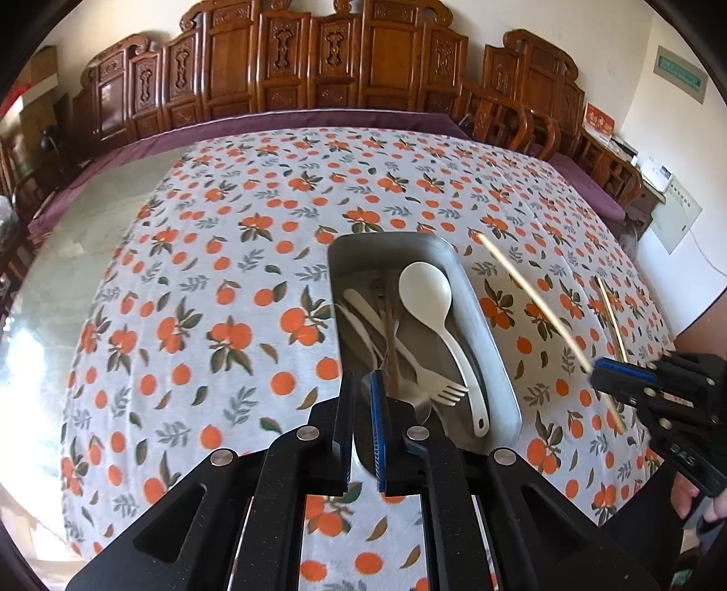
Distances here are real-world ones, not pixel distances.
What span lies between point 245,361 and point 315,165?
0.357 meters

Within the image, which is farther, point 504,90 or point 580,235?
point 504,90

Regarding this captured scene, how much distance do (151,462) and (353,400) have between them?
0.714ft

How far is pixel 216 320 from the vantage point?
25.1cm

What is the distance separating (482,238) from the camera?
14.06 inches

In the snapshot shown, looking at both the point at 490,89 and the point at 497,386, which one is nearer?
the point at 497,386

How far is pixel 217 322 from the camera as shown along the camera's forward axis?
0.250 m

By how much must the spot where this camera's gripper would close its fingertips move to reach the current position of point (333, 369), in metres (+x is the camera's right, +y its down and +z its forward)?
(-0.025, 0.017, 0.106)

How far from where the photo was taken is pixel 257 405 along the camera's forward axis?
211 millimetres

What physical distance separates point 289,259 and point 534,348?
29.2 centimetres

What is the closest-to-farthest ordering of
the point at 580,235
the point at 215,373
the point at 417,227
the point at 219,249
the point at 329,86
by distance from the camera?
the point at 215,373
the point at 219,249
the point at 417,227
the point at 580,235
the point at 329,86

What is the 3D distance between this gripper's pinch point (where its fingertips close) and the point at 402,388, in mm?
98

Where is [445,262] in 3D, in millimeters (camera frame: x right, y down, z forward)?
(82, -47, 268)

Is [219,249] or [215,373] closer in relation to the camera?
[215,373]

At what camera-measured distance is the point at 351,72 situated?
2.866 ft

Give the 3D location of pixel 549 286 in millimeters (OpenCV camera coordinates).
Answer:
(255, -31, 322)

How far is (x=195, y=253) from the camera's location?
0.298m

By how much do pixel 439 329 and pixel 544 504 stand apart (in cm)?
20.8

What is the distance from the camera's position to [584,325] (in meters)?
0.291

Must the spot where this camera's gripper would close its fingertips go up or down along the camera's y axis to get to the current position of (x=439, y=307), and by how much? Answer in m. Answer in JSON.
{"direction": "up", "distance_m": 0.037}

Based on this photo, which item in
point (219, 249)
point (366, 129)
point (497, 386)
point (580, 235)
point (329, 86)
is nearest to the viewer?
point (497, 386)

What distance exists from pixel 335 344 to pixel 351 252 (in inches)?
3.55

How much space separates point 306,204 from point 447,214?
0.667 feet

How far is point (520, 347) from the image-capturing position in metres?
0.265

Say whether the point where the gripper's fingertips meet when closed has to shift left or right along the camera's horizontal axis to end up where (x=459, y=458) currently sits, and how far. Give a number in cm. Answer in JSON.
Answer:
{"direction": "right", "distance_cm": 2.7}

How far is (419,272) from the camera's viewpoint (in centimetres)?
26.9

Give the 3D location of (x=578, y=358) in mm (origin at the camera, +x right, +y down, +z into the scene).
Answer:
(261, 59, 261)
